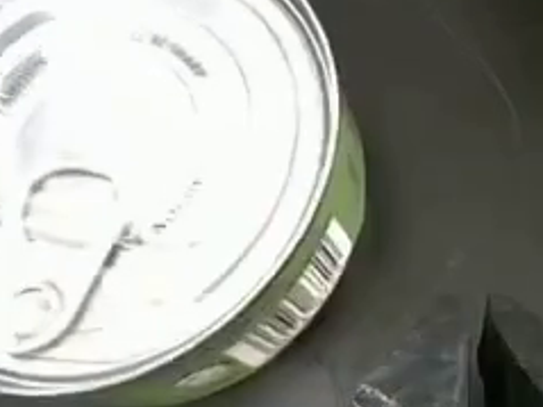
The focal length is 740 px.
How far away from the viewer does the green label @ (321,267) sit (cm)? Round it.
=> 13 centimeters
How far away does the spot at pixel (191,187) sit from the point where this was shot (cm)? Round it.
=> 13 centimeters
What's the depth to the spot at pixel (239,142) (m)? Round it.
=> 0.13 meters
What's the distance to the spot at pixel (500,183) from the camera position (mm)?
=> 142 millimeters
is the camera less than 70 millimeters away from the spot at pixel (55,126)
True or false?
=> False
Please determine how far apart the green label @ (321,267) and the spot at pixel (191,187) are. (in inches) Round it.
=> 1 inch
